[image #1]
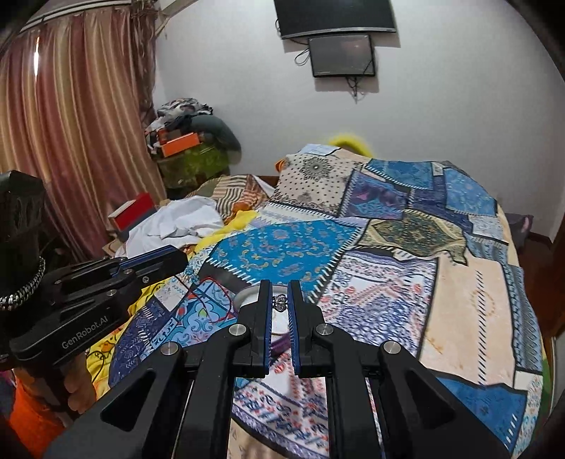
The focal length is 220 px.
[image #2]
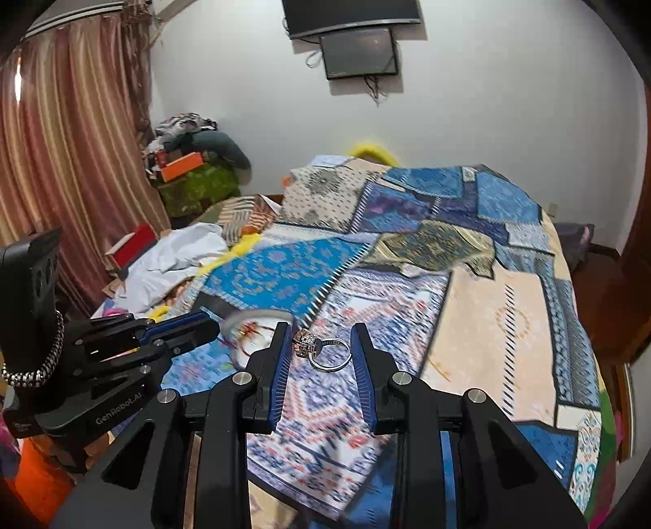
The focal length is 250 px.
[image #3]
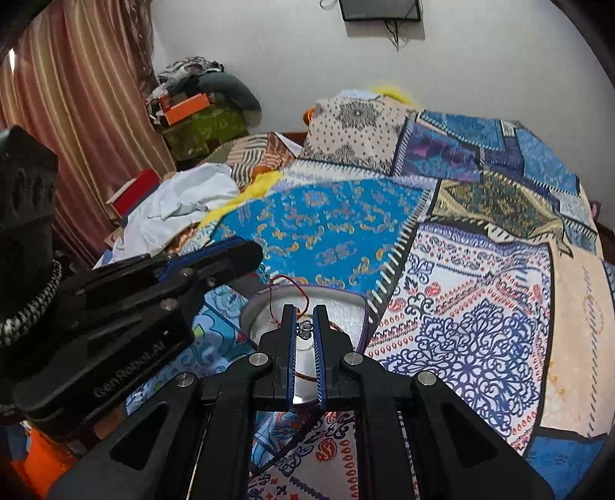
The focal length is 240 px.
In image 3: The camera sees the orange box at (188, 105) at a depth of 42.5 inches.
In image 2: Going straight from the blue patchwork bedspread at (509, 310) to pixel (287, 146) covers 62.5 inches.
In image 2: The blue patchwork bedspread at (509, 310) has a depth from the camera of 10.3 inches.
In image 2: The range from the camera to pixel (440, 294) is 11.0 inches.
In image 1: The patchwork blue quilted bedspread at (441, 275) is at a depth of 9.6 inches.
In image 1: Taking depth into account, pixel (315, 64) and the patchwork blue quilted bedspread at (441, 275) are 52.9 inches apart.
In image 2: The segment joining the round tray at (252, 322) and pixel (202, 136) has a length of 60.7 inches.
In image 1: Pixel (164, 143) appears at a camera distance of 54.4 inches.
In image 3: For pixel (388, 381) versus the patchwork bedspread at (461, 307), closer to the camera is pixel (388, 381).
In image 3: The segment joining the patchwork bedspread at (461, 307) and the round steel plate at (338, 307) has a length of 4.2 inches.
